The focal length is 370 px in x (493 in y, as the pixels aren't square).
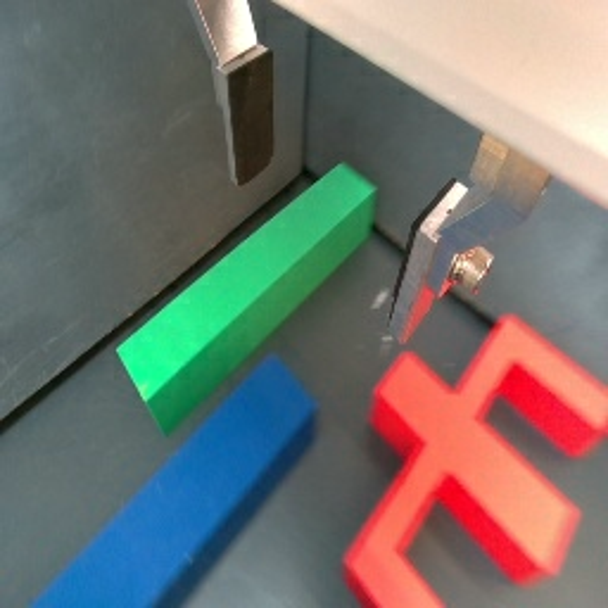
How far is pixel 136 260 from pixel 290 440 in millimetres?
158

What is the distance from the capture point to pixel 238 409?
0.664ft

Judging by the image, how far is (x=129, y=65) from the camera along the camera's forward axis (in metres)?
0.27

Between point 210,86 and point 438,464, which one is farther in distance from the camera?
point 210,86

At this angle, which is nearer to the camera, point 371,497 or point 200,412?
point 371,497

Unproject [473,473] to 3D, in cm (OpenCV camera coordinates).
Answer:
(9.1, 6.5, 19.0)

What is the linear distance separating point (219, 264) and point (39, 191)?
0.402 feet

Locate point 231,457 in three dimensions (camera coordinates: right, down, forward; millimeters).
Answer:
(-33, 58, 190)

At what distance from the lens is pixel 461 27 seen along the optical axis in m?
0.06

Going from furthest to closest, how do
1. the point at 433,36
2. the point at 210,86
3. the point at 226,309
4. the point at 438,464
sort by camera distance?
the point at 210,86 > the point at 226,309 > the point at 438,464 > the point at 433,36

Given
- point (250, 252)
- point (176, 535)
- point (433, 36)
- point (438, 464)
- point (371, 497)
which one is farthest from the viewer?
point (250, 252)

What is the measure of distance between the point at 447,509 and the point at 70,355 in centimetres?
25.3

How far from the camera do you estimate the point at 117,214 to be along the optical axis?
0.27 m

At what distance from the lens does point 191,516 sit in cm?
17.7

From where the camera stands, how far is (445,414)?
0.677 ft

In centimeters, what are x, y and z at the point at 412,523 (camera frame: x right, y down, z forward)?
(5.7, 8.1, 18.4)

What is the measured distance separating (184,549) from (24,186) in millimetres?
200

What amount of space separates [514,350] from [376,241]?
12.7cm

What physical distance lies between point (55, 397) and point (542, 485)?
29.6 centimetres

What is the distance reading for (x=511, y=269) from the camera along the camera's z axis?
0.26 m

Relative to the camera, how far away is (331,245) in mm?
279

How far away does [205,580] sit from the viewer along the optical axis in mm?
196

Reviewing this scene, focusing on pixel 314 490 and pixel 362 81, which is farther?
pixel 362 81
